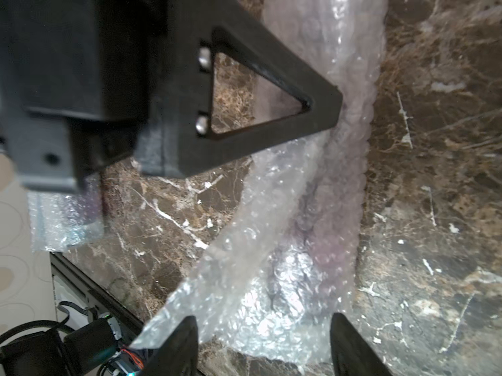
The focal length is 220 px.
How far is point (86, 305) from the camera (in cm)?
45.8
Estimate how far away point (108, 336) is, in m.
0.36
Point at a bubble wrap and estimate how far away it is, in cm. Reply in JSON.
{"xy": [65, 217], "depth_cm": 32.5}
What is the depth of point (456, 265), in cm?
13.9
